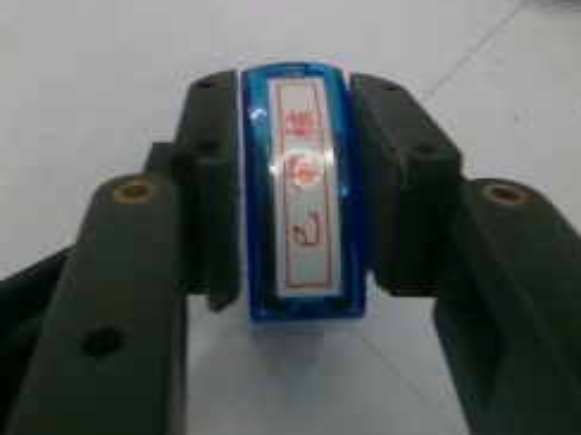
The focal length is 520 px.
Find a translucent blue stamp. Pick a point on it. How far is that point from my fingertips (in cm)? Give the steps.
Where the fingertips would meet: at (280, 144), depth ≈ 10.8 cm
Translucent blue stamp: at (303, 191), depth ≈ 9.4 cm
Forward = object depth − fingertip depth = 9.4 − 10.8 = -1.4 cm
Right of the fingertips ≈ 0.4 cm
Down from the fingertips ≈ 0.9 cm
Total distance = √(forward² + right² + down²) = √((-1.4)² + 0.4² + 0.9²) = 1.7 cm
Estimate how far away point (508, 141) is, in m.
0.155
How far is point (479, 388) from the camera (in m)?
0.072
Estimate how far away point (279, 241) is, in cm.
9.3
